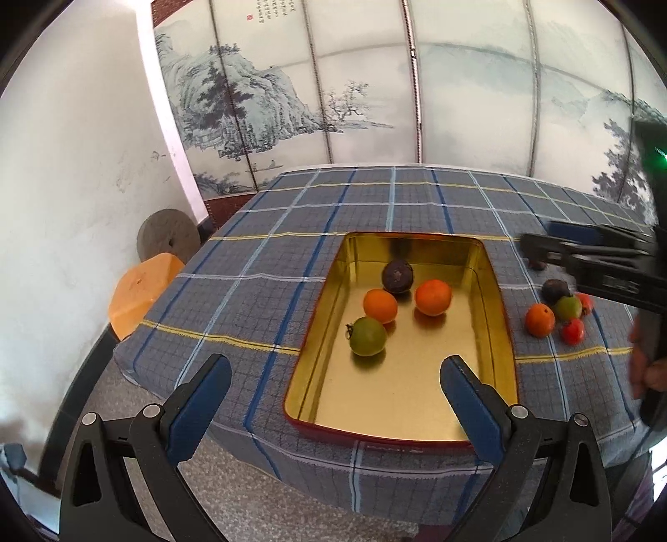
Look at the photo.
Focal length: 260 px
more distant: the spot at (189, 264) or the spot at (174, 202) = The spot at (174, 202).
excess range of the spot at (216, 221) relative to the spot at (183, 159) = 0.35m.
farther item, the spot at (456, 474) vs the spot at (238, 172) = The spot at (238, 172).
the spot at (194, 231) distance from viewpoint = 1.54m.
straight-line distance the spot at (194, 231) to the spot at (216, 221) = 0.23m.
